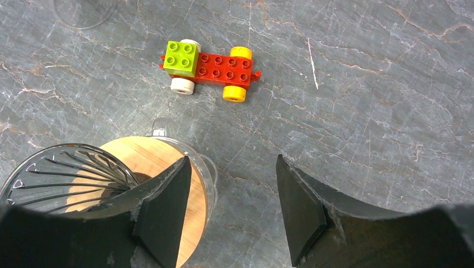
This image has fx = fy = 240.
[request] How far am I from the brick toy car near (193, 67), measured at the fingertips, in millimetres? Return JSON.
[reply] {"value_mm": 154}
